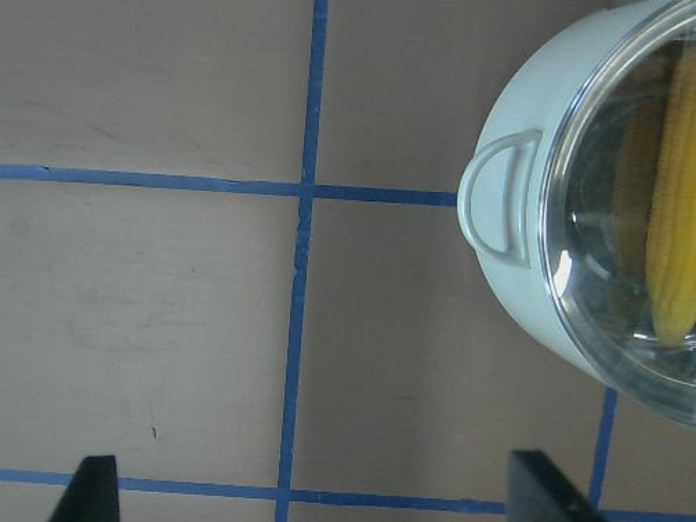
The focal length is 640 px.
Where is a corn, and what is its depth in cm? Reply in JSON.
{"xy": [673, 211], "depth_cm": 37.9}
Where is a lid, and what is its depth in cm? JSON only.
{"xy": [617, 194], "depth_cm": 42.4}
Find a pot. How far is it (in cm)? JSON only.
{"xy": [559, 152], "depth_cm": 31.8}
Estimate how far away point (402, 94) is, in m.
0.447
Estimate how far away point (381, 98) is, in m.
0.447
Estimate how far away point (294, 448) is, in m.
0.489
